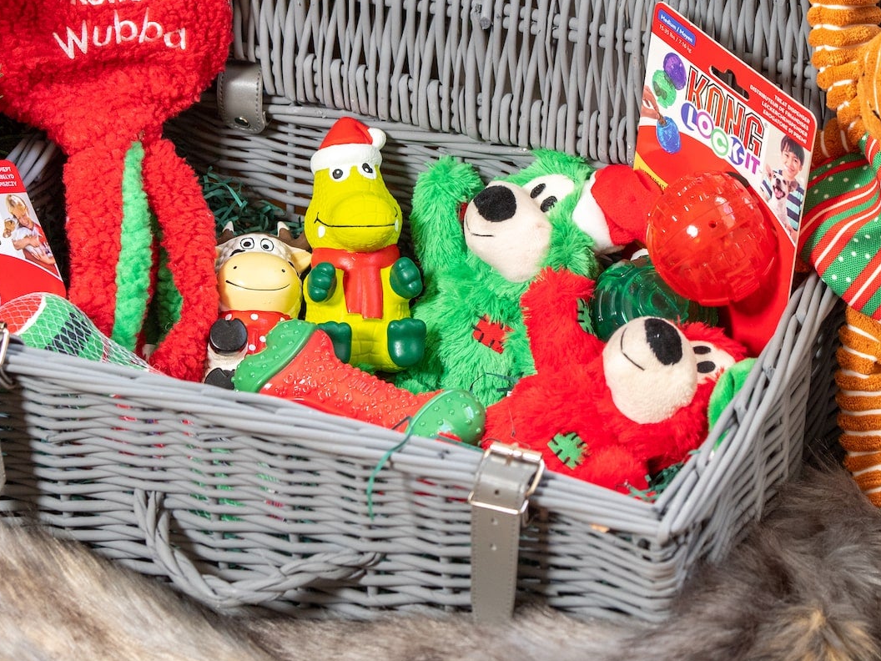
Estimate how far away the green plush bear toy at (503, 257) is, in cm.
192.4
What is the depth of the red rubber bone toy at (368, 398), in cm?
184.4
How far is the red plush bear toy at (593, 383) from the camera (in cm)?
180.8
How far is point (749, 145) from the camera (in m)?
1.85
